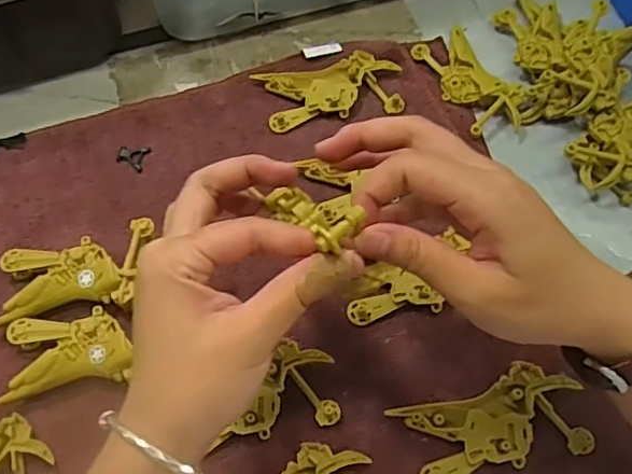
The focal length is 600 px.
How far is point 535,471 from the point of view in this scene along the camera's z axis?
330 mm

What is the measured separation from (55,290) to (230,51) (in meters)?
0.227

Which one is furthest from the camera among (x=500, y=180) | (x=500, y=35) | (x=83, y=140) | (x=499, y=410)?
(x=500, y=35)

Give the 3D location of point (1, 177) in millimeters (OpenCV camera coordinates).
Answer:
(-219, -42, 408)

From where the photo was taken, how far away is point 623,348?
0.248 meters

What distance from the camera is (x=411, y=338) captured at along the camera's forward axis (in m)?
0.366

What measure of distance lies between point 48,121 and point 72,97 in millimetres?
27

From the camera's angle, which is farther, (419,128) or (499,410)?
(499,410)

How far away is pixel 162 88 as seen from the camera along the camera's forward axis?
451mm

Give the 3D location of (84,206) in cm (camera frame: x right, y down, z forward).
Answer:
(-15.7, -2.1, 40.0)

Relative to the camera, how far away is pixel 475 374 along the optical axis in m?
0.358

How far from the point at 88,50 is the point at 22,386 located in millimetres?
254

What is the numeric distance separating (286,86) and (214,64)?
0.224ft

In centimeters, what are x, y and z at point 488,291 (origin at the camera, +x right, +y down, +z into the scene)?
(6.9, 2.2, 24.3)

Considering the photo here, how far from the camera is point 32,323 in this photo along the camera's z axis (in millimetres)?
351

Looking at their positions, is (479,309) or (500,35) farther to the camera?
(500,35)

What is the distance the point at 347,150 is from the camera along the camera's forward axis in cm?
27.1

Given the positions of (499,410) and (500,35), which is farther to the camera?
(500,35)

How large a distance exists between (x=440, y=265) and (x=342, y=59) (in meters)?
0.243

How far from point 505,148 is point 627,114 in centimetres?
8.1

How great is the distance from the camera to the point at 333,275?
0.239m

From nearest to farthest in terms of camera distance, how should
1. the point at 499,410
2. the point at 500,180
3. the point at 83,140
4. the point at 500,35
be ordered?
the point at 500,180, the point at 499,410, the point at 83,140, the point at 500,35

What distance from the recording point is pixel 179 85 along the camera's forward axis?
0.453 m
